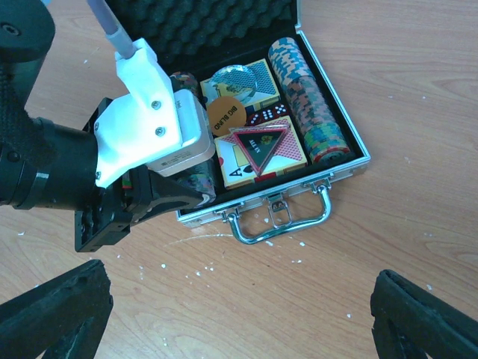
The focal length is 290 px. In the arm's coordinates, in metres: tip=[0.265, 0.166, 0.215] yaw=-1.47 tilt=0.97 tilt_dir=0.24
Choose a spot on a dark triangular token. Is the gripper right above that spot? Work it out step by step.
Dark triangular token: pixel (259, 143)
Going straight down, the gripper lands at: (288, 309)
Error right in the image ≈ -0.017 m
Error up in the image ≈ 0.164 m
Image right, in the arm's axes = (cos(yaw), sin(yaw)) = (cos(-1.47), sin(-1.47)) = (0.101, -0.995)
Image up, in the arm's axes = (-sin(yaw), cos(yaw)) = (0.995, 0.101)
Move = error right × image right + error up × image up = -0.017 × (0.101, -0.995) + 0.164 × (0.995, 0.101) = (0.161, 0.033) m
Goal = tip + move = (0.265, 0.166) + (0.161, 0.033) = (0.426, 0.199) m
Length of the move = √(0.161² + 0.033²) = 0.164 m
Lined up (within 0.02 m)? 0.164 ≥ 0.02, so no
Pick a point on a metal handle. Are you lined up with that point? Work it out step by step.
Metal handle: pixel (294, 226)
Going straight down, the gripper lands at: (288, 309)
Error right in the image ≈ 0.013 m
Error up in the image ≈ 0.077 m
Image right, in the arm's axes = (cos(yaw), sin(yaw)) = (cos(-1.47), sin(-1.47)) = (0.101, -0.995)
Image up, in the arm's axes = (-sin(yaw), cos(yaw)) = (0.995, 0.101)
Move = error right × image right + error up × image up = 0.013 × (0.101, -0.995) + 0.077 × (0.995, 0.101) = (0.078, -0.005) m
Goal = tip + move = (0.265, 0.166) + (0.078, -0.005) = (0.343, 0.161) m
Length of the move = √(0.078² + (-0.005)²) = 0.078 m
Lined up (within 0.02 m)? 0.078 ≥ 0.02, so no
